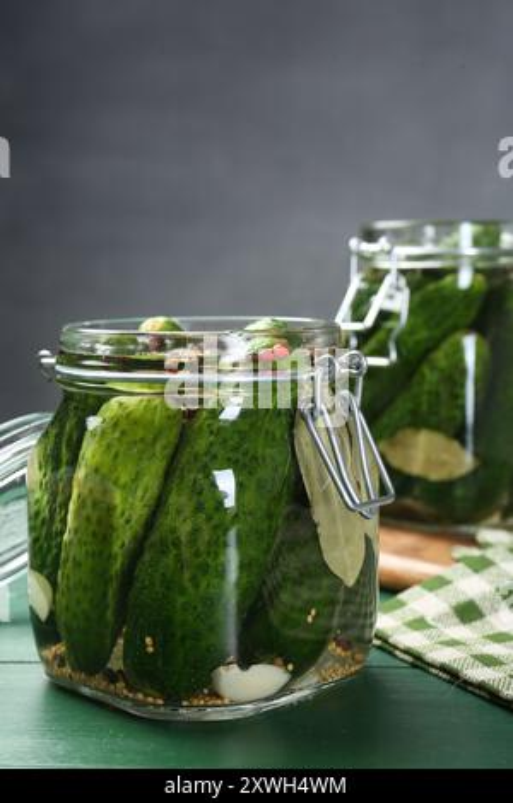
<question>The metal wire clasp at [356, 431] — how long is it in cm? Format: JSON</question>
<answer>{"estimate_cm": 6.0}</answer>
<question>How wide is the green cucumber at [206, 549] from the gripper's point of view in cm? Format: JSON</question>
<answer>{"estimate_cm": 4.0}</answer>
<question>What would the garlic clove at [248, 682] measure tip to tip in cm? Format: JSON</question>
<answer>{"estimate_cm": 2.6}</answer>
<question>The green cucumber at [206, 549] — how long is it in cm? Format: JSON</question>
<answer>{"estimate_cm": 10.0}</answer>
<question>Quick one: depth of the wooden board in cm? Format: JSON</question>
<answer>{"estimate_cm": 95.4}</answer>
